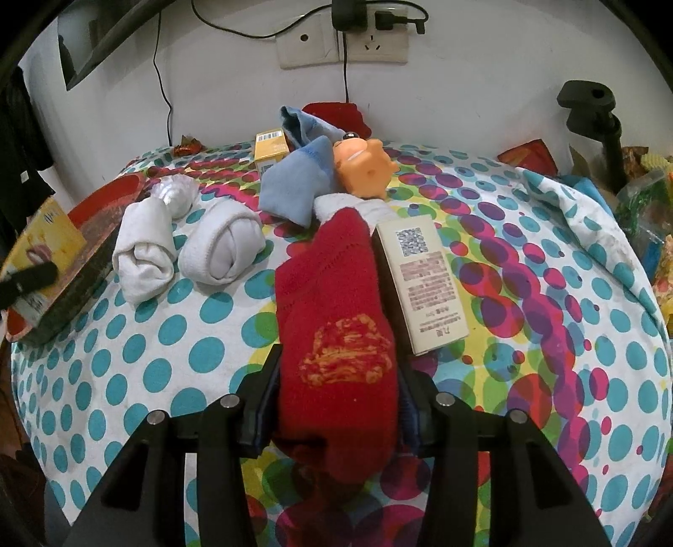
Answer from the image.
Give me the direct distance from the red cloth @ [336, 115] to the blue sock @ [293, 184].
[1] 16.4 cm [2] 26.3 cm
[1]
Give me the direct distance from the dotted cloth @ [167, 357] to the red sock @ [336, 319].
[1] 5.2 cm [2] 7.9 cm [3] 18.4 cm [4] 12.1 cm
[4]
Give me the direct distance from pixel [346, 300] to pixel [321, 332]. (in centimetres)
1.5 cm
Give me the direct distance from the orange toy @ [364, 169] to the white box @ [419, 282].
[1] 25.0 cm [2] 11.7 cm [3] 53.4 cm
[2]
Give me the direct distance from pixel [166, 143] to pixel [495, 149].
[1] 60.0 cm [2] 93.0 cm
[1]
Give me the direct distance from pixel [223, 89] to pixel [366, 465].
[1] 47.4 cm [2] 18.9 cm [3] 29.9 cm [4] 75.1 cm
[1]
